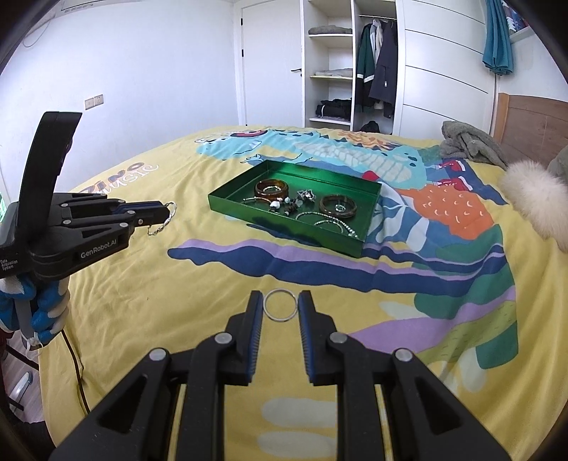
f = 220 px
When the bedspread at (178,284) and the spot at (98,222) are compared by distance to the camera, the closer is the spot at (98,222).
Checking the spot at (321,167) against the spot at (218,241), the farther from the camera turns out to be the spot at (321,167).
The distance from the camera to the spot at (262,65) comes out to 74.6 in.
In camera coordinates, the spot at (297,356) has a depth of 7.8 in.
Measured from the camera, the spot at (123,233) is 5.2 in away.
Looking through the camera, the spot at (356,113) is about 55.6 in away.
